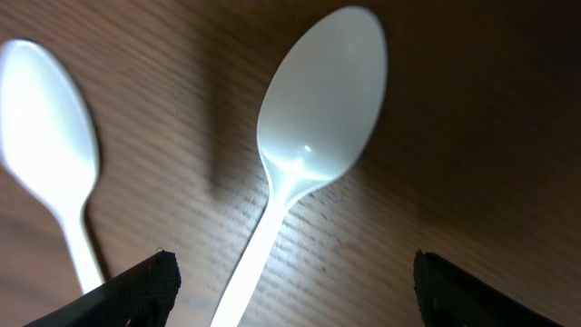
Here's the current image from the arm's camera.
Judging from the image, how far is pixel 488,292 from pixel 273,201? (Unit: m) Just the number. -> 0.072
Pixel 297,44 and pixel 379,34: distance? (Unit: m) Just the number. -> 0.025
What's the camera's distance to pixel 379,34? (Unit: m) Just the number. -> 0.089
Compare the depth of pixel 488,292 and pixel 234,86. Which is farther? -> pixel 234,86
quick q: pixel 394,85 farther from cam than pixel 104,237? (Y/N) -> N.
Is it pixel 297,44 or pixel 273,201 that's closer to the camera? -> pixel 297,44
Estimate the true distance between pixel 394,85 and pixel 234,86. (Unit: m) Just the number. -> 0.053
